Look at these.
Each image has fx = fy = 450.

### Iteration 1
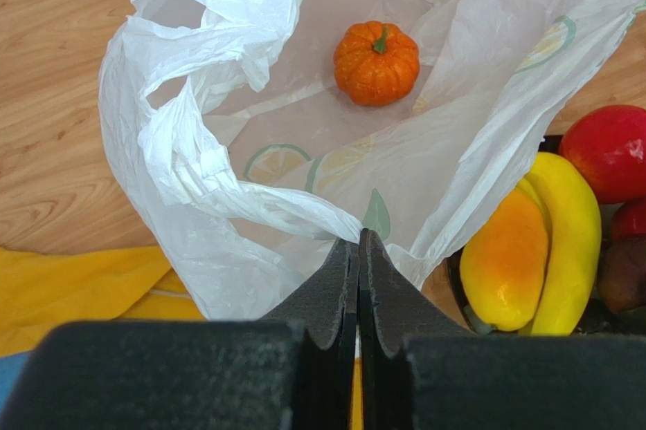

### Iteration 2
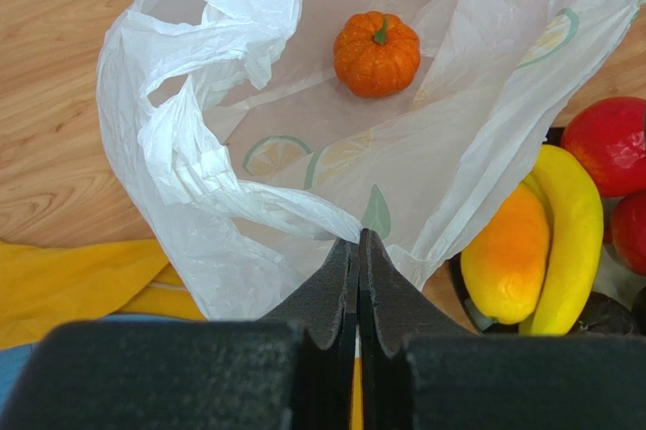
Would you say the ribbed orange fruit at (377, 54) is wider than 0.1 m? no
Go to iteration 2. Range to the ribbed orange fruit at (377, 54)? 0.40 m, roughly.
